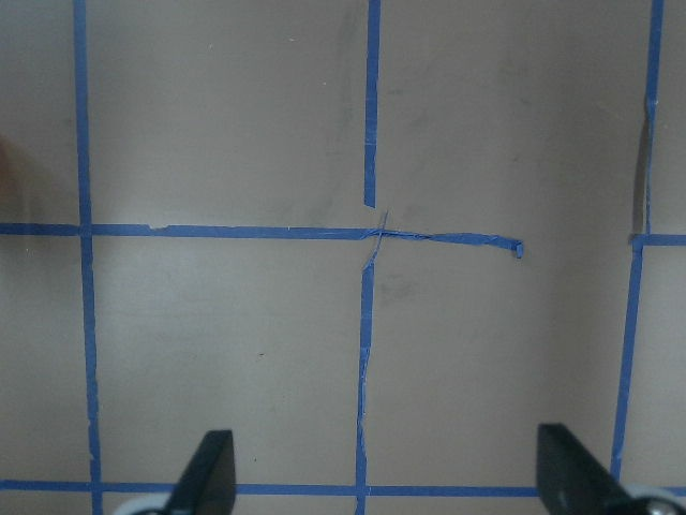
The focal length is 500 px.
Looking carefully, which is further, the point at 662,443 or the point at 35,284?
the point at 662,443

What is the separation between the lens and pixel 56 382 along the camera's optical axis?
1.469 ft

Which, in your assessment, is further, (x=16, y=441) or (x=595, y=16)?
(x=16, y=441)

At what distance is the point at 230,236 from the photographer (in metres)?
0.43

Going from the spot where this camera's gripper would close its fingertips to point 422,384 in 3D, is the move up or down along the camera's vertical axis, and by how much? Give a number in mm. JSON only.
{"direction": "down", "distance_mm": 56}

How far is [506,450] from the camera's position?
46.3 centimetres

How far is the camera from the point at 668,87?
0.42 m

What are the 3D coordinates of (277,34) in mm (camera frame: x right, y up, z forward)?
(-56, 186, 412)

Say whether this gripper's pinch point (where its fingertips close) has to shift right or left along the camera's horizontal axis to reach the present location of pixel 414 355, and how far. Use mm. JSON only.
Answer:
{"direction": "right", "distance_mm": 51}

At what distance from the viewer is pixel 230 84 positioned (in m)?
0.42

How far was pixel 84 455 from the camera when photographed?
0.46 m

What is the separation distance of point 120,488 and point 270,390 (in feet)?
0.56

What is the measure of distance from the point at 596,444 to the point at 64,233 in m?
0.52

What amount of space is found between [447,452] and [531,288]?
170 mm

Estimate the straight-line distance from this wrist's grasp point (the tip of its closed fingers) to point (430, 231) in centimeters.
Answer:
29.4

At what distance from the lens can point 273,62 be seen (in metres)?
0.41

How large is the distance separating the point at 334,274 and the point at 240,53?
202 mm

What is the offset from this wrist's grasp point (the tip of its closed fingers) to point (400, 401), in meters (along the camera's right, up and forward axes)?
(0.039, -0.072, 0.295)

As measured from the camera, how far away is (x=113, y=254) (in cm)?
43.4

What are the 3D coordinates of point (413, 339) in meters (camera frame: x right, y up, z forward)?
(0.062, -0.072, 0.448)

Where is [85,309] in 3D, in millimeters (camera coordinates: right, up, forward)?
(-229, -44, 439)

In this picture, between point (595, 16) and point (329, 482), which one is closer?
point (595, 16)

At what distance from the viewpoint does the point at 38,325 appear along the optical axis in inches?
17.35

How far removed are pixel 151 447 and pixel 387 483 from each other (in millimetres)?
221

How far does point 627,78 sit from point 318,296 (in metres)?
0.32
